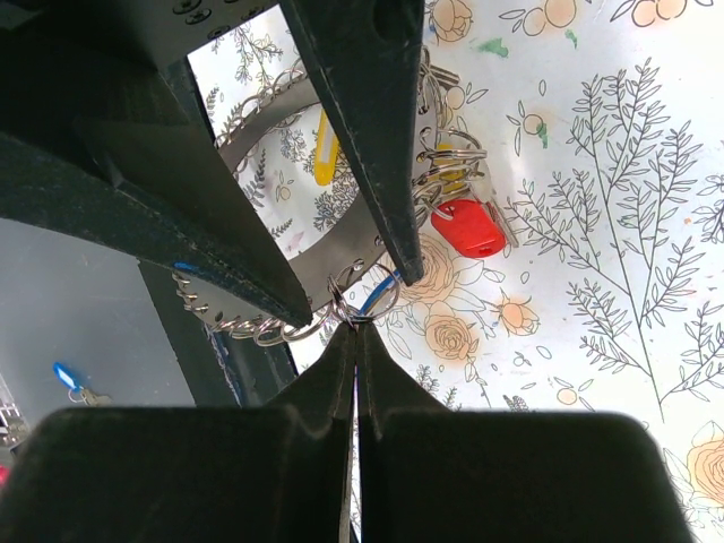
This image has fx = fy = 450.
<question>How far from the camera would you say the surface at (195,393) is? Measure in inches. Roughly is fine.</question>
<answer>Depth: 15 inches.</answer>
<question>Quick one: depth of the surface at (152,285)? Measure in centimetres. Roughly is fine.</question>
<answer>It's roughly 35 centimetres from the lens.</answer>
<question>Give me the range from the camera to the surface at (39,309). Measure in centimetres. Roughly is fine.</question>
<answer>Approximately 46 centimetres.</answer>
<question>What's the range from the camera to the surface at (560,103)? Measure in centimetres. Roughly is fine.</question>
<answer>18 centimetres, roughly.</answer>
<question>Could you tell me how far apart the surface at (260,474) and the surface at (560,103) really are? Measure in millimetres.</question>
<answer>194 millimetres</answer>
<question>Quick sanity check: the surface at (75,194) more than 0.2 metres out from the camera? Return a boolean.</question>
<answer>False</answer>
